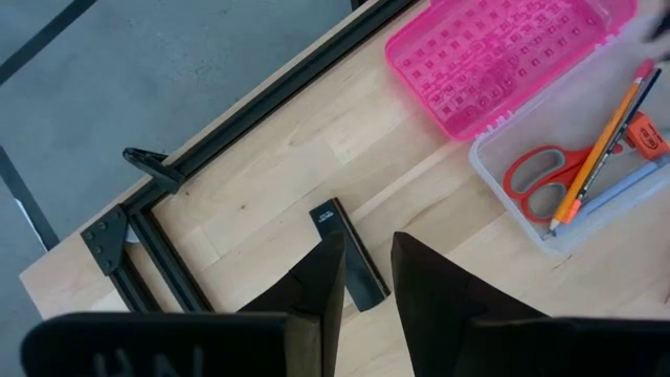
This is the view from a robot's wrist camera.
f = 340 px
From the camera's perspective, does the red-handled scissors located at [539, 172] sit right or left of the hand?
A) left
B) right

B) right

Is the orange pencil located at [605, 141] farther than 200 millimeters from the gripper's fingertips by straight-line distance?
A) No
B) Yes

B) Yes

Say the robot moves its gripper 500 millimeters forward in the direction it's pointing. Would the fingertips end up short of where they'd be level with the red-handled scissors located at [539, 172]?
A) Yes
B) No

B) No

